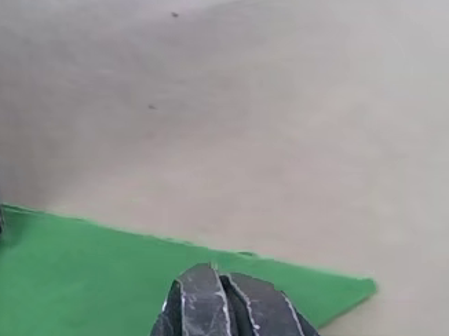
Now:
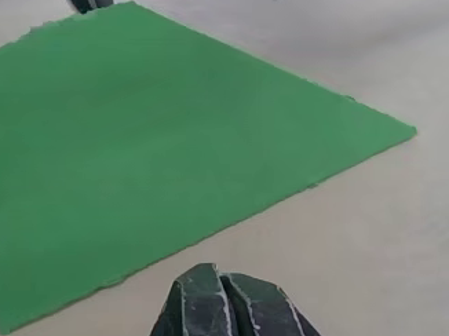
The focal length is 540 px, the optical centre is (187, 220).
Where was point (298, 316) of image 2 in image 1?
on the gripper
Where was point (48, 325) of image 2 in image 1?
out of view
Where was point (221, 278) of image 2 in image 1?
on the gripper
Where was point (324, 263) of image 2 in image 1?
out of view
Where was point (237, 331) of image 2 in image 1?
on the gripper
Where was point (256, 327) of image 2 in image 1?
on the gripper
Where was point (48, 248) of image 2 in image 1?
out of view
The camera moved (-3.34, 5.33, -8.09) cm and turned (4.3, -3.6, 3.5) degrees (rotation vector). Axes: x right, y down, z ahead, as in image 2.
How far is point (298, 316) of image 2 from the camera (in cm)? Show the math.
Same point in image 1: it moves with the camera, so can't triangulate
Estimated depth ≈ 7.6 cm
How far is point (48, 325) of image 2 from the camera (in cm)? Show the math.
Same point in image 1: out of view, so can't triangulate
Estimated depth ≈ 14.7 cm
